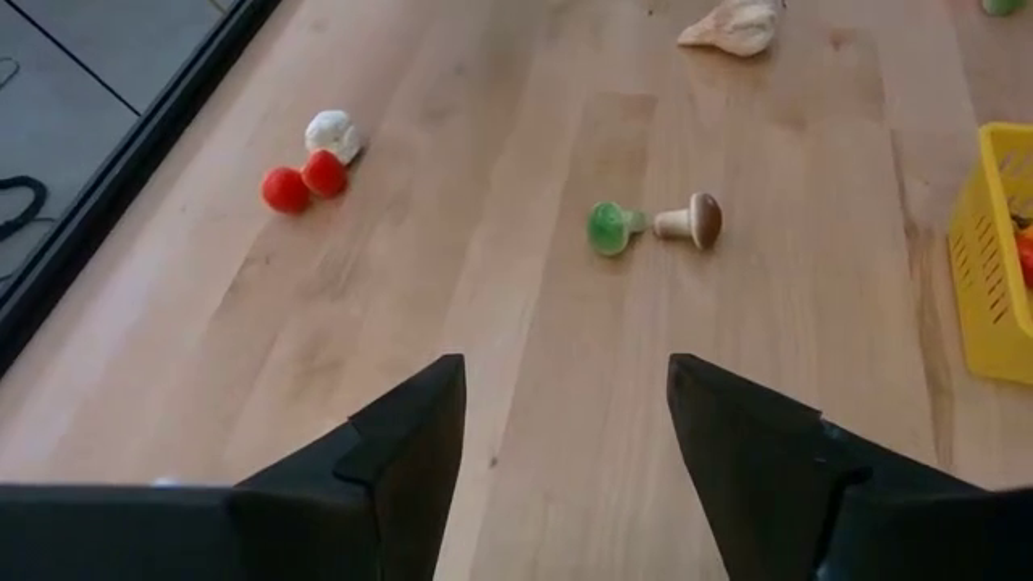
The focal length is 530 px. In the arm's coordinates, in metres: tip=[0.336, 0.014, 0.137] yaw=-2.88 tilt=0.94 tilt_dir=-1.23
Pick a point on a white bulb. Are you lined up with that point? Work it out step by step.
White bulb: at (333, 131)
Spot straight below the gripper: (578, 518)
Error right in the image ≈ -0.148 m
Error up in the image ≈ 0.238 m
Image right, in the arm's axes = (cos(yaw), sin(yaw)) = (cos(-2.88), sin(-2.88)) = (-0.966, -0.259)
Image up, in the arm's axes = (-sin(yaw), cos(yaw)) = (0.259, -0.966)
Move = error right × image right + error up × image up = -0.148 × (-0.966, -0.259) + 0.238 × (0.259, -0.966) = (0.205, -0.192) m
New position = tip + move = (0.336, 0.014) + (0.205, -0.192) = (0.541, -0.178) m
Length of the move = √(0.205² + (-0.192)²) = 0.281 m
Lined up (within 0.02 m)? 0.281 ≥ 0.02, so no
